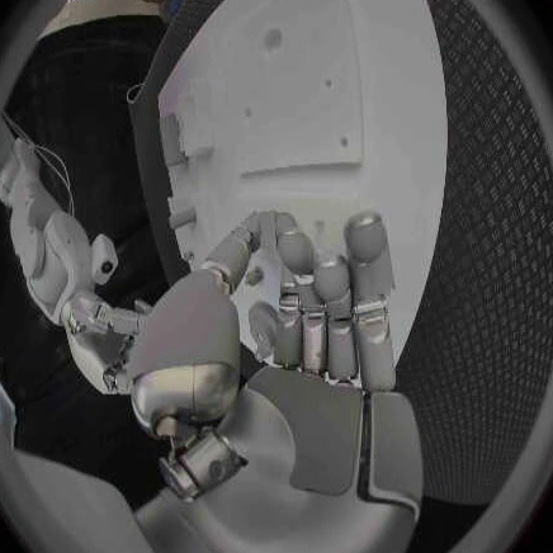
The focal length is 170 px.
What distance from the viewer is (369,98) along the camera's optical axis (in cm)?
7.1

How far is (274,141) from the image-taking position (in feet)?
0.368

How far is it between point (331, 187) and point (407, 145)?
0.053 metres

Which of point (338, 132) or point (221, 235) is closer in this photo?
point (338, 132)

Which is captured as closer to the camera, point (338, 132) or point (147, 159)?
point (338, 132)

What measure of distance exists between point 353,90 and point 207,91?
15.2 centimetres

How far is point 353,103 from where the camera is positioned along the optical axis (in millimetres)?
73

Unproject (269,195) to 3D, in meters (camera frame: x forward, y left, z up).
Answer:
(0.134, 0.005, 0.052)

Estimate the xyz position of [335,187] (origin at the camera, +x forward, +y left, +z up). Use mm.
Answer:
(106, -39, 47)

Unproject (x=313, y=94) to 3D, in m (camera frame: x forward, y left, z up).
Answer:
(0.083, -0.023, 0.089)

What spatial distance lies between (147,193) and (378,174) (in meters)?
0.558

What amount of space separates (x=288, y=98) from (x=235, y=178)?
0.085 metres

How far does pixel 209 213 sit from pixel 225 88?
11.9cm

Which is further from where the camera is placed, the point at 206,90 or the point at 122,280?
the point at 122,280

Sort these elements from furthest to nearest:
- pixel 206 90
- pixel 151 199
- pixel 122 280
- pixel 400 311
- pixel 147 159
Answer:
1. pixel 122 280
2. pixel 151 199
3. pixel 147 159
4. pixel 206 90
5. pixel 400 311

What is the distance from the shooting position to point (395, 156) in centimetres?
7.6

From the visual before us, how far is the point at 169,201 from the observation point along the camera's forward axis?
0.267m

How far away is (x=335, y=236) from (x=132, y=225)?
1.133 metres

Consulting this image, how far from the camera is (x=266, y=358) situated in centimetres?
25.3

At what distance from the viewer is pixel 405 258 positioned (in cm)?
9.3

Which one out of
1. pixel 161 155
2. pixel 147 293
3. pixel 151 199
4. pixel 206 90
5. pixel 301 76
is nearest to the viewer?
pixel 301 76

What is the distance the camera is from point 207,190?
0.196 meters

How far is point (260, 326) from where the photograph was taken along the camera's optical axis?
20.7 centimetres
